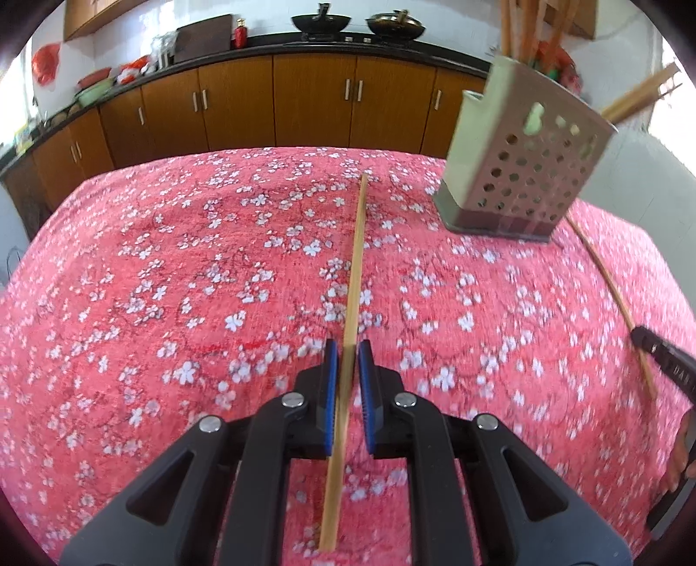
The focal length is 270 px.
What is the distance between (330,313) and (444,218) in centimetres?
13.4

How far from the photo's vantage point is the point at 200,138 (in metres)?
1.138

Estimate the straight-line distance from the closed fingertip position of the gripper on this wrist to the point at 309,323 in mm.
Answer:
26

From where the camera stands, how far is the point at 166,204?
0.650ft

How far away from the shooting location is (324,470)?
0.312ft

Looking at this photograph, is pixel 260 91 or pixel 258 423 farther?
pixel 260 91

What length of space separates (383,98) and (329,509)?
1402mm

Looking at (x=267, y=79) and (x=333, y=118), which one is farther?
(x=333, y=118)

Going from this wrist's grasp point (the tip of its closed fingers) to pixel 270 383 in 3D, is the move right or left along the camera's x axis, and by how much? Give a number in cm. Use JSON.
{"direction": "left", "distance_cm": 3.6}

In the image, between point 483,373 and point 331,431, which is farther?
point 483,373

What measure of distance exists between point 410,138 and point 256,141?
810mm

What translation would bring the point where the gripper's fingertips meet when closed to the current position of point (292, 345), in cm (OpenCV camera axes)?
(-2.7, -0.4, 0.1)

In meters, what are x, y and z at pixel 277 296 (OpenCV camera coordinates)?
(-0.039, 0.007, 0.150)

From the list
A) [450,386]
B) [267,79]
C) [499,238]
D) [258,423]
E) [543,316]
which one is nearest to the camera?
[258,423]

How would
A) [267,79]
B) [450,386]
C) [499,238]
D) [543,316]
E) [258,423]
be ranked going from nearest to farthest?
[258,423], [450,386], [543,316], [499,238], [267,79]

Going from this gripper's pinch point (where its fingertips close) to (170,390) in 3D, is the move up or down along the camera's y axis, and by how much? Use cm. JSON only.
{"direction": "down", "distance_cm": 1.9}

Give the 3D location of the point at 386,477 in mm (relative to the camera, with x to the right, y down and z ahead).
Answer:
(18, 85, 94)

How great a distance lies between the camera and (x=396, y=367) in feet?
0.422

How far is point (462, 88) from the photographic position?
0.976m

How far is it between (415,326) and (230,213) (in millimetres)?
163

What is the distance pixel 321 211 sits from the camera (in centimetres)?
20.3

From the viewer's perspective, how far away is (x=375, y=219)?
203 mm

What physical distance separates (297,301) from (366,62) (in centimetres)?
128.2

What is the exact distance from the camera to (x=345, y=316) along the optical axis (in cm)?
14.5

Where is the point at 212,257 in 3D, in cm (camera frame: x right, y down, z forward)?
(-9.0, -1.8, 16.4)

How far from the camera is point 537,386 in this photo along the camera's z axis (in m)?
0.121

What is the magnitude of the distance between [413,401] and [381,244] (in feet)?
0.419
